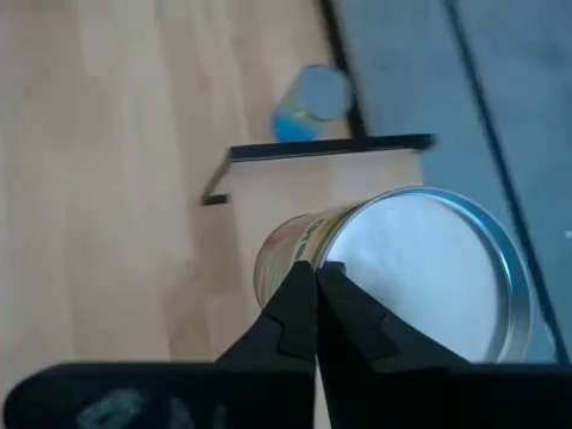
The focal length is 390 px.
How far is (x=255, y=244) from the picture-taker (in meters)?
0.33

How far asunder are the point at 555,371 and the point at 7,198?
1.599 feet

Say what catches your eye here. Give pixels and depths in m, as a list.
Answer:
- pale lid (402, 292): 0.131 m

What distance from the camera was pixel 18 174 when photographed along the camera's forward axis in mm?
406

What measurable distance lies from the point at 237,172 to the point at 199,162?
0.16 meters

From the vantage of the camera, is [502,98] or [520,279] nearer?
[520,279]

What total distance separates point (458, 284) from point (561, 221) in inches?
81.97

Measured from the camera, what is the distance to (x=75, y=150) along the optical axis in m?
0.43

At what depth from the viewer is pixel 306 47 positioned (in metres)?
0.56

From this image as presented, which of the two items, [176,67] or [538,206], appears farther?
[538,206]

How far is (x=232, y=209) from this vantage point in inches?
12.84

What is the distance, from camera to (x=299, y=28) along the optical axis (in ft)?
1.84

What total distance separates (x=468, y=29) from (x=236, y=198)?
2.01 m

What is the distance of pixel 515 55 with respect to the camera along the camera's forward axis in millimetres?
1943

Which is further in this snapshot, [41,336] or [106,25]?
[106,25]

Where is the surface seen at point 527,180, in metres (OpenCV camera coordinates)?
(1.107, -0.156, 1.804)

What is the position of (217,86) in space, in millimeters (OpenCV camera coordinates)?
(-91, -169, 502)

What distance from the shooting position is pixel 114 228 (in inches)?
16.85
